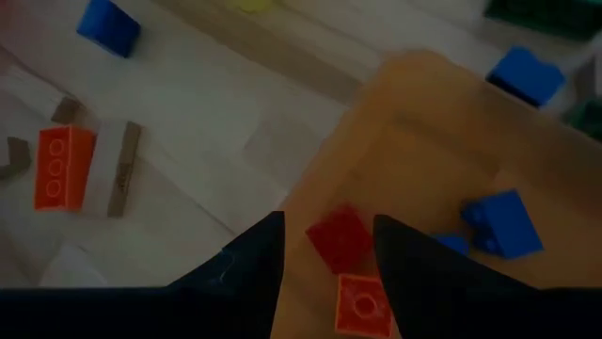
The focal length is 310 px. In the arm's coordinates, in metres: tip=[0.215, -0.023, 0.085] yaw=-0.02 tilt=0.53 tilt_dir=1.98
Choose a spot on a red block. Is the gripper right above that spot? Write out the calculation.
Red block: pixel (340, 234)
Where the gripper would land: (352, 216)
Error right in the picture ≈ -0.007 m
Error up in the picture ≈ -0.011 m
Picture right, in the arm's axes = (cos(yaw), sin(yaw)) = (cos(-0.02), sin(-0.02)) = (1.000, -0.020)
Picture up, in the arm's axes = (-sin(yaw), cos(yaw)) = (0.020, 1.000)
Move = error right · picture right + error up · picture up = -0.007 · (1.000, -0.020) + (-0.011) · (0.020, 1.000) = (-0.007, -0.011) m
Target = tip + move = (0.215, -0.023) + (-0.007, -0.011) = (0.208, -0.034) m
Distance to move = √((-0.007)² + (-0.011)²) = 0.013 m
Lined up (within 0.02 m)? 0.013 < 0.02, so yes
